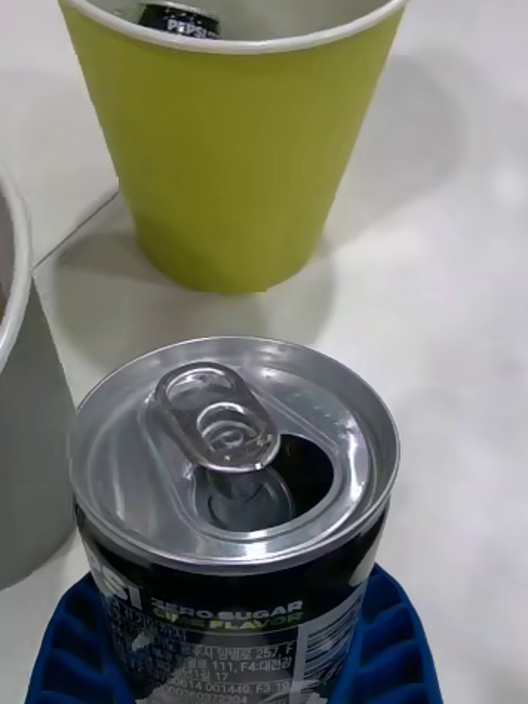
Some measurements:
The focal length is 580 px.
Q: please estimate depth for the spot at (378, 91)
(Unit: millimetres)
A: 593 millimetres
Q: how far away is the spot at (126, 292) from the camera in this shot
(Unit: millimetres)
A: 462 millimetres
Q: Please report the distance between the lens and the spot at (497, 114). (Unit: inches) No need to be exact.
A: 23 inches
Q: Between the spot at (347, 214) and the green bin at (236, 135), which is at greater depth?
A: the spot at (347, 214)
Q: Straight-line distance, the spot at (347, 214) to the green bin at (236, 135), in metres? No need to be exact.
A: 0.22 metres
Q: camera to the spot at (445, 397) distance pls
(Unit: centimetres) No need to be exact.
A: 44 centimetres
